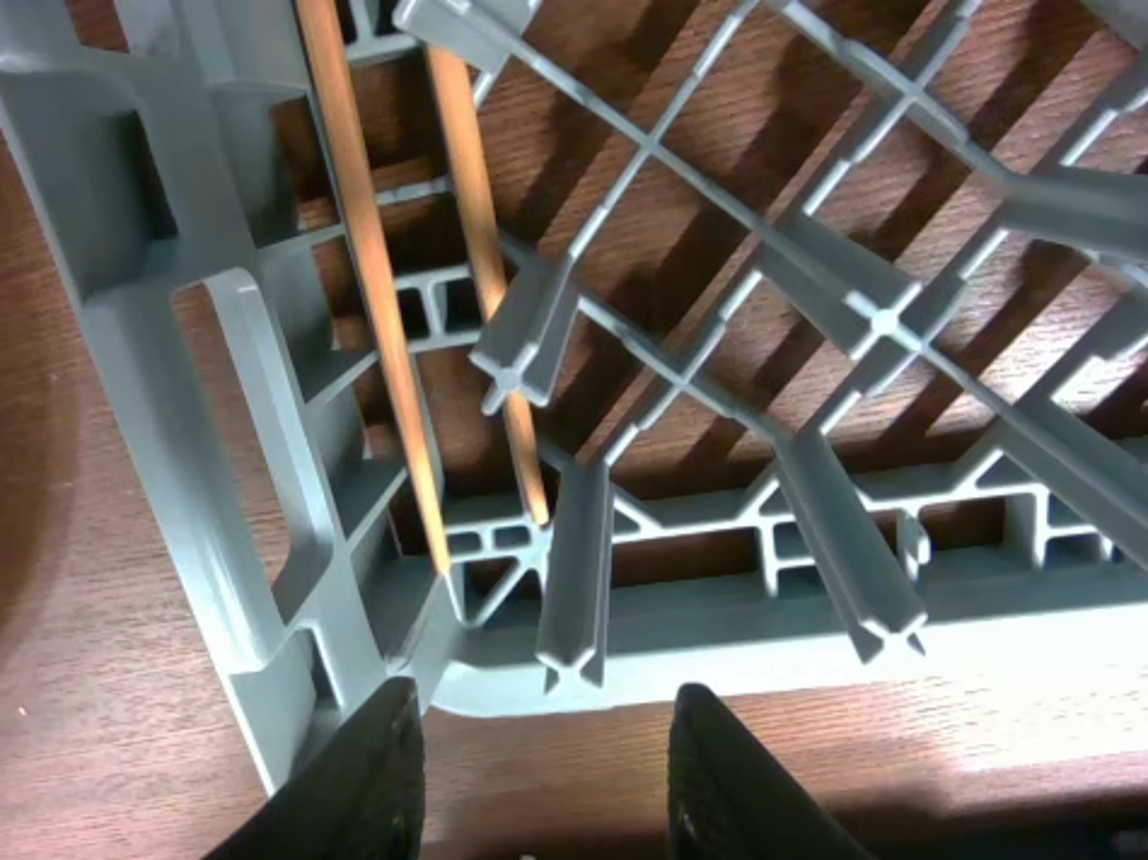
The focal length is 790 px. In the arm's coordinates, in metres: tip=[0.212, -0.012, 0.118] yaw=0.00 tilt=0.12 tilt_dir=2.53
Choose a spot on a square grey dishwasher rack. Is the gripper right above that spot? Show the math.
Square grey dishwasher rack: at (859, 605)
Spot straight below the gripper: (581, 397)
Gap right in the image ≈ 0.051 m
Gap up in the image ≈ -0.006 m
Image right, in the arm's axes = (cos(yaw), sin(yaw)) = (cos(0.00), sin(0.00)) = (1.000, 0.000)
Image up, in the arm's axes = (-sin(yaw), cos(yaw)) = (0.000, 1.000)
Move = gap right * image right + gap up * image up = 0.051 * (1.000, 0.000) + (-0.006) * (0.000, 1.000) = (0.051, -0.006) m
Goal = tip + move = (0.212, -0.012) + (0.051, -0.006) = (0.263, -0.018) m
Length of the move = sqrt(0.051^2 + (-0.006)^2) = 0.051 m
Lined up (within 0.02 m)? 0.051 >= 0.02, so no
